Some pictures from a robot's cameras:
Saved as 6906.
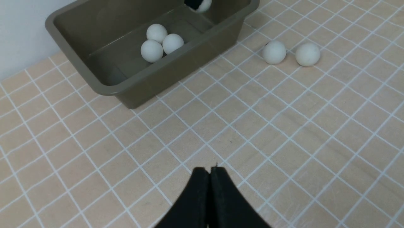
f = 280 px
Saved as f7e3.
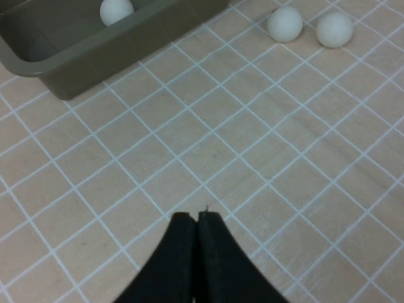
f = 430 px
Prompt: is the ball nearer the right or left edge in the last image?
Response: Right.

